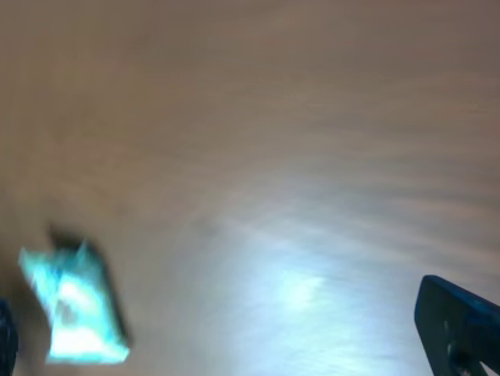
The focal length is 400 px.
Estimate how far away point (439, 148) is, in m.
0.25
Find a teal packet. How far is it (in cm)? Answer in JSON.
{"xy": [66, 272], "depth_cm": 38.1}
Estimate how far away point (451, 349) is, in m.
0.08
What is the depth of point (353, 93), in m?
0.26
